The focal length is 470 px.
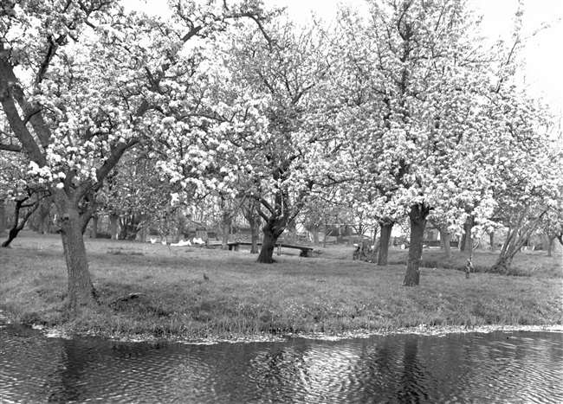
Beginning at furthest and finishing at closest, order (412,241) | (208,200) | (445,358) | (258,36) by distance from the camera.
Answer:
1. (258,36)
2. (412,241)
3. (208,200)
4. (445,358)

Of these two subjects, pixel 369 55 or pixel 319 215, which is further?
pixel 319 215

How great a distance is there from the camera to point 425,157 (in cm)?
2745

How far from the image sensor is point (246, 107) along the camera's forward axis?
800 inches

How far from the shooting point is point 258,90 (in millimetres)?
38469

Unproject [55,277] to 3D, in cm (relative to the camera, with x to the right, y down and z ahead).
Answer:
(-1284, 429, 2702)

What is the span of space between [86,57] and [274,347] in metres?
17.6

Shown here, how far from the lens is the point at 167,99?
20.5 meters

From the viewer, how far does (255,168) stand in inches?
1210

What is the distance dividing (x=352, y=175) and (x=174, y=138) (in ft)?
49.9

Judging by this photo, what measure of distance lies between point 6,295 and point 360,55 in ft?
82.1

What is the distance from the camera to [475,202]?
2614 cm

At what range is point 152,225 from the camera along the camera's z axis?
5984 cm

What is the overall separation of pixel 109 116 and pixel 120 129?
95 centimetres

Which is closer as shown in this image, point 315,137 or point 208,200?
point 208,200

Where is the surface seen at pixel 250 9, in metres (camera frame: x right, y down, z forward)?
(-1.45, -9.08, 22.42)

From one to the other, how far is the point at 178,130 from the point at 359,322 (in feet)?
42.9

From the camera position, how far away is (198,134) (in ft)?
63.6

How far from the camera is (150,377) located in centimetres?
1501

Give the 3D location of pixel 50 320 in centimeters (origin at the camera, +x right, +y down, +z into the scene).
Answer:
(-1040, 534, 2138)

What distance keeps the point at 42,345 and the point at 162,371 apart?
5741 mm

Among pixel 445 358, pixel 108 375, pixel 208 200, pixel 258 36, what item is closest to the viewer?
pixel 108 375
